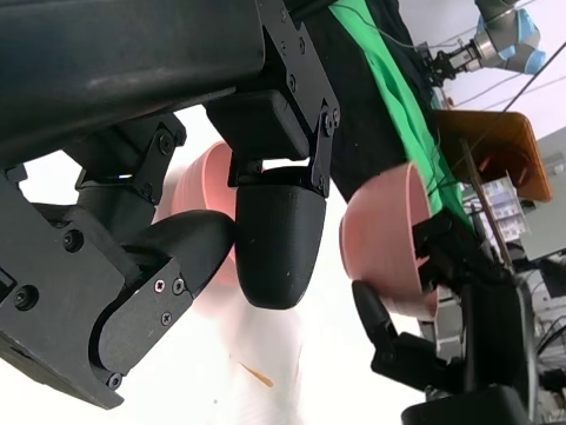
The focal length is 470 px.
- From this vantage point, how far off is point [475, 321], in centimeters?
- I'd say 27.3 centimeters.
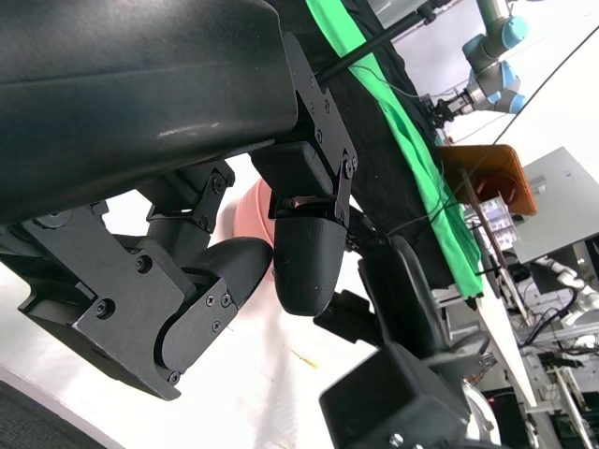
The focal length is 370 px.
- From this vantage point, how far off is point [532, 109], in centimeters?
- I'd say 198.2 centimeters.
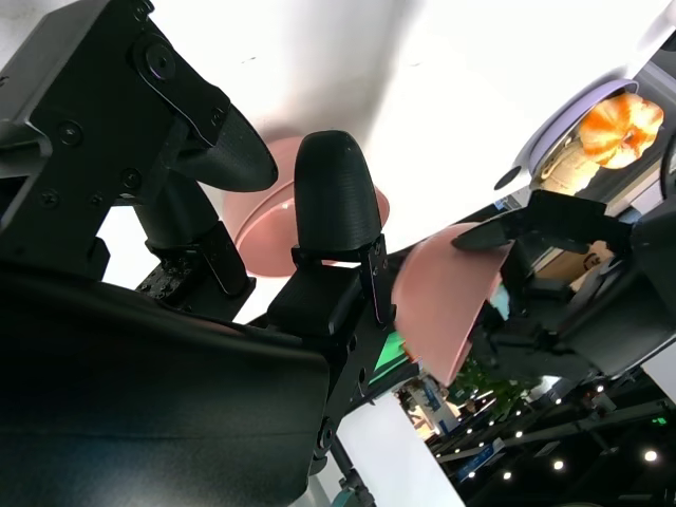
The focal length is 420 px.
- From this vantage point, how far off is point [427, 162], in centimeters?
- I'd say 51.0 centimeters.
